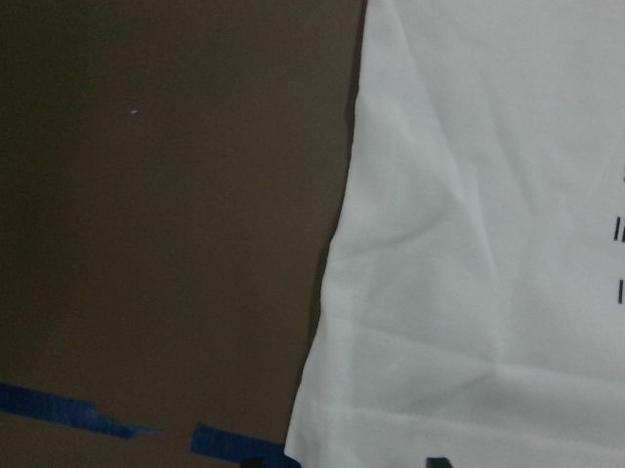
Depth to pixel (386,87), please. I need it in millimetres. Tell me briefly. Somewhere near 173 mm.
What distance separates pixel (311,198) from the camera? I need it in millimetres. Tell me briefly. Roughly 170 mm.
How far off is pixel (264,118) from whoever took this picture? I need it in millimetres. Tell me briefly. 171 mm from the camera.
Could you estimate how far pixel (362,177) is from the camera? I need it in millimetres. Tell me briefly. Roughly 171 mm from the viewpoint.
